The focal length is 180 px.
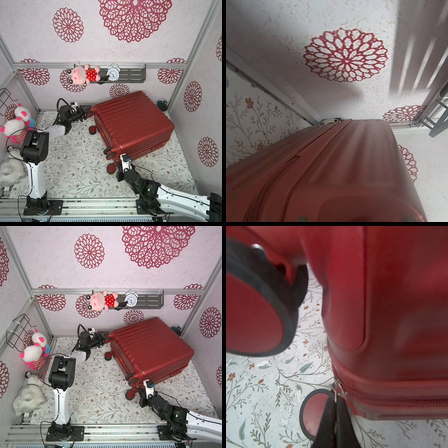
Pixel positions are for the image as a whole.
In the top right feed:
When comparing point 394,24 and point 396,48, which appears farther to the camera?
point 396,48

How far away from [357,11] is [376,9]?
2.7cm

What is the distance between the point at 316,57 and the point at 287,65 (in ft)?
0.22

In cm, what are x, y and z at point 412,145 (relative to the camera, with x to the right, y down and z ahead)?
(32.7, 14.0, 70.8)

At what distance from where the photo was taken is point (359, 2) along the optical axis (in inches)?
9.30

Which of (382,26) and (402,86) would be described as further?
(402,86)

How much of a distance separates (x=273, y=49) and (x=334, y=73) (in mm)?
125

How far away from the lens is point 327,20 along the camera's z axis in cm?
26.4

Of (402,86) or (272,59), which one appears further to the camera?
(402,86)

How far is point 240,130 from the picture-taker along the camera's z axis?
0.29 meters

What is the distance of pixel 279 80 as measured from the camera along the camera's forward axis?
0.42 meters

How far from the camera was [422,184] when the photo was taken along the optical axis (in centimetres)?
65.7

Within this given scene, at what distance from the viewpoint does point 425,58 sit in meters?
0.34

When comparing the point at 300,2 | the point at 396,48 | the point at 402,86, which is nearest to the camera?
the point at 300,2

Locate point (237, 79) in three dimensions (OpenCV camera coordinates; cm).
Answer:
(-15.1, -4.5, 30.1)

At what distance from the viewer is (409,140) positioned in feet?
2.35

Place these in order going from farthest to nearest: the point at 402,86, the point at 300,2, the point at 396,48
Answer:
the point at 402,86 > the point at 396,48 > the point at 300,2

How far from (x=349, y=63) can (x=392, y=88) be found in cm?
15.5

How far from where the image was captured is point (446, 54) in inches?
12.65

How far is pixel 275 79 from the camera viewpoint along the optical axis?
415mm

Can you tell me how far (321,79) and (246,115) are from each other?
16.9 cm

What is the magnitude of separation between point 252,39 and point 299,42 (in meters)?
0.07

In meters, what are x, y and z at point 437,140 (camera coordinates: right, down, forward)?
(0.430, 0.119, 0.686)
